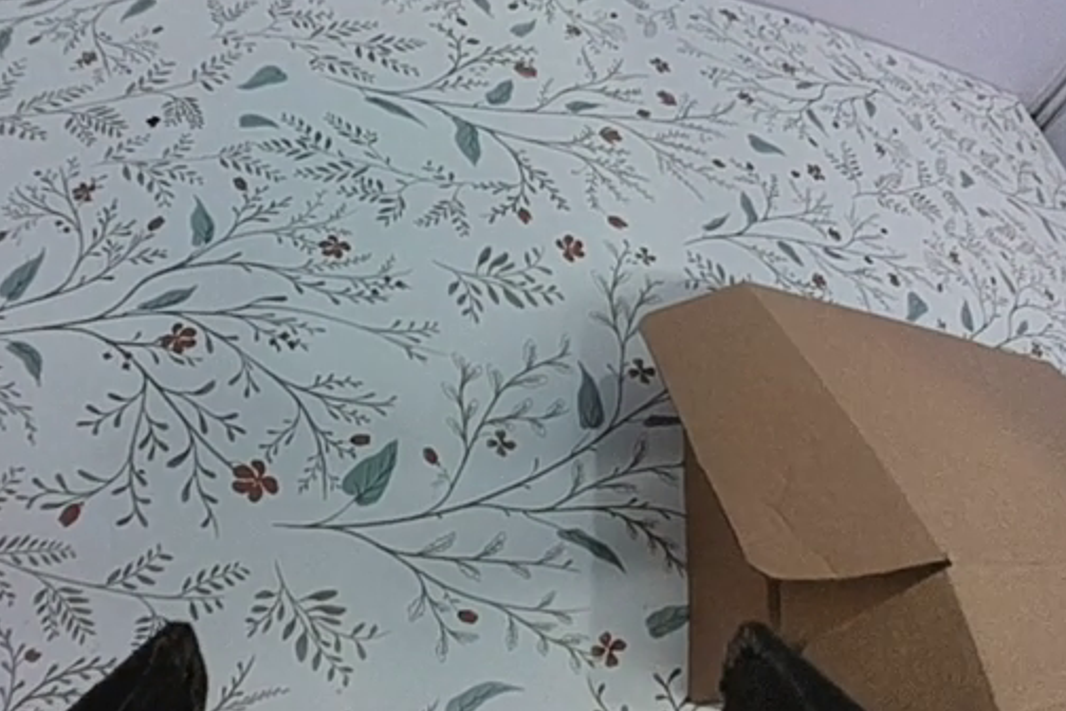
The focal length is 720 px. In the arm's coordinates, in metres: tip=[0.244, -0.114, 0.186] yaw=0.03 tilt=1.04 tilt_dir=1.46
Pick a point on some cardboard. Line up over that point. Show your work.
Cardboard: pixel (914, 500)
Going straight down, the gripper lands at: (352, 701)
Offset right in the image: about 0.152 m
Offset up in the image: about 0.044 m
Image right, in the arm's axes = (cos(yaw), sin(yaw)) = (cos(0.03), sin(0.03)) = (1.000, 0.030)
Image up, in the arm's axes = (-sin(yaw), cos(yaw)) = (-0.030, 1.000)
Move = offset right * image right + offset up * image up = 0.152 * (1.000, 0.030) + 0.044 * (-0.030, 1.000) = (0.151, 0.049) m
Target = tip + move = (0.244, -0.114) + (0.151, 0.049) = (0.395, -0.065) m
Distance to move = sqrt(0.151^2 + 0.049^2) = 0.159 m
Lined up before the move (within 0.02 m)? 0.159 >= 0.02, so no
